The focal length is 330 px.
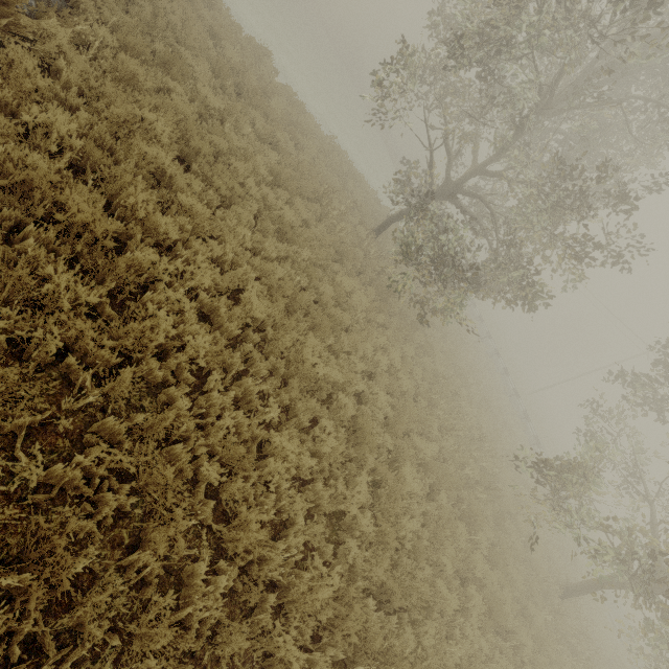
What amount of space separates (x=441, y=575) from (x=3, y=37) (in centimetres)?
1200

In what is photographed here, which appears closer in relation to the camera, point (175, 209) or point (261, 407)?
point (261, 407)

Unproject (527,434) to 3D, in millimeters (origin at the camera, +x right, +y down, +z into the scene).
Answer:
(14919, 7722, 25875)

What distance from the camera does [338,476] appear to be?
240 inches

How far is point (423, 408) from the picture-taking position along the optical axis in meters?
11.0

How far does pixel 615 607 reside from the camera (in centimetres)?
2058

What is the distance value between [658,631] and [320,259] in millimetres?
12072

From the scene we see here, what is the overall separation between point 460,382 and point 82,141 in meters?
15.2

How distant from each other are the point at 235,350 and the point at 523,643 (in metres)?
10.1

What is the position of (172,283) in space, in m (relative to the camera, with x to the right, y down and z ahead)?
(-2.52, -0.79, 5.22)

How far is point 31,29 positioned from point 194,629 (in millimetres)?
7993

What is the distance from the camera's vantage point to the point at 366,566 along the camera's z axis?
527cm

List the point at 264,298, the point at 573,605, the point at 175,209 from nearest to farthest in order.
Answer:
the point at 175,209, the point at 264,298, the point at 573,605

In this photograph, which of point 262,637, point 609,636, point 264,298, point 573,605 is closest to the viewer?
point 262,637

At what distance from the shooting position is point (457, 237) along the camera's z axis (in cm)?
1004

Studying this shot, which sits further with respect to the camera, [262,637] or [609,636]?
[609,636]

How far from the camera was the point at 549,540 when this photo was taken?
620 inches

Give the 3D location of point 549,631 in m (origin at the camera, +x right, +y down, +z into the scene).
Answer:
(6.58, 9.11, 10.25)

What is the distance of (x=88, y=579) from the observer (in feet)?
9.85

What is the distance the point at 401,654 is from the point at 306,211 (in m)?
10.5
